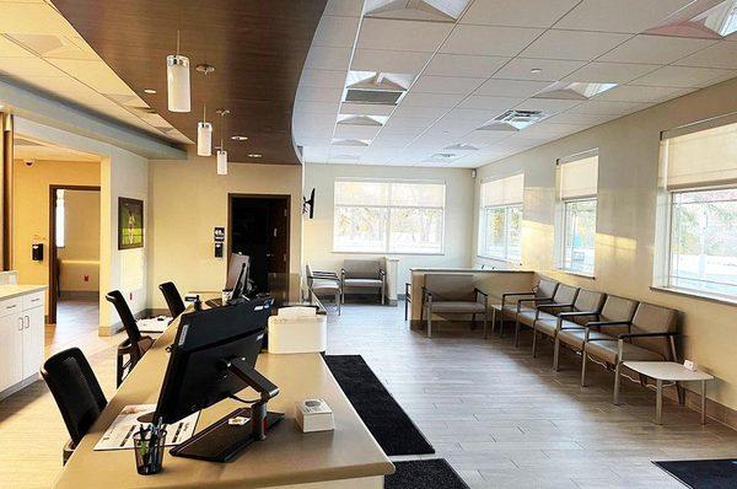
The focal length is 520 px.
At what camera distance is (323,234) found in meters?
11.6

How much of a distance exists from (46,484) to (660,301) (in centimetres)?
554

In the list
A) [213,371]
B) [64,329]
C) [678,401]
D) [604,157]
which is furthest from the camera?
[64,329]

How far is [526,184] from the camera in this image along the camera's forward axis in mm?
8875

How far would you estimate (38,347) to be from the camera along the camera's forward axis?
5230 mm

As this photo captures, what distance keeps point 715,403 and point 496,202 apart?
636 centimetres

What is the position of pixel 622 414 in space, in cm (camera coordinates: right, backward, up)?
(225, -463, -151)

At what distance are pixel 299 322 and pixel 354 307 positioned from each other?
23.8ft

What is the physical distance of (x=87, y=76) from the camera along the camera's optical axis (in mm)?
4605

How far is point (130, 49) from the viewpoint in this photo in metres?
3.13

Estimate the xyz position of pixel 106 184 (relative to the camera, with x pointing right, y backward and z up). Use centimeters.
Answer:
(-362, -721, 82)

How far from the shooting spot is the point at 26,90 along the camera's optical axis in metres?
4.89

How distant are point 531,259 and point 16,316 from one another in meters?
7.10

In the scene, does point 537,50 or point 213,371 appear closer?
point 213,371

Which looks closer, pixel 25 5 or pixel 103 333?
pixel 25 5

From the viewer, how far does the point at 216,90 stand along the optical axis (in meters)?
4.04

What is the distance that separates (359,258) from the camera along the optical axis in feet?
37.7

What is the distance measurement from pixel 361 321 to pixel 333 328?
81cm

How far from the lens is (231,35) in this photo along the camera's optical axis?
286 cm

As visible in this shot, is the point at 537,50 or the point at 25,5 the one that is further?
the point at 537,50

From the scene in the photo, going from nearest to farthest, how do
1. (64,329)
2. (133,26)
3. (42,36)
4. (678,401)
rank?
(133,26) → (42,36) → (678,401) → (64,329)

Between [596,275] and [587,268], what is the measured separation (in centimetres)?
45

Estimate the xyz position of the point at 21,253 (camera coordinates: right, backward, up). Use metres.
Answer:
(-5.71, -8.59, -0.15)
